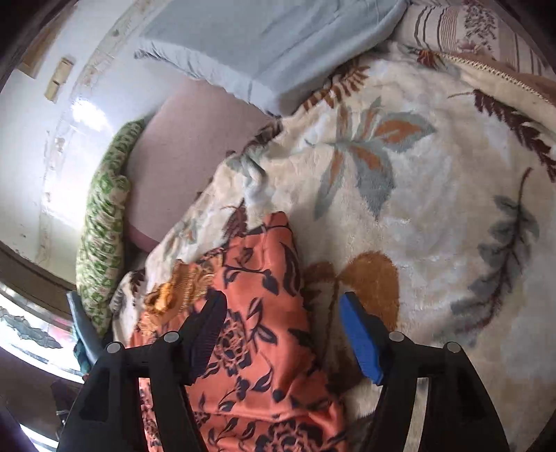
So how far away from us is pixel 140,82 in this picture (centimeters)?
Pixel 140,82 sits about 43.7 cm away.
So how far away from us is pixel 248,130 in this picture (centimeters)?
Pixel 248,130 sits about 40.4 cm away.
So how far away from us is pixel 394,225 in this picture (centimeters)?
Pixel 394,225 sits about 17.2 cm away.
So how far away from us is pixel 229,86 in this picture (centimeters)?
Pixel 229,86 sits about 26.9 cm away.
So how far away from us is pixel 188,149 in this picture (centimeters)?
Pixel 188,149 sits about 40.8 cm away.
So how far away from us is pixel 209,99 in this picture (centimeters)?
Pixel 209,99 sits about 36.5 cm away.
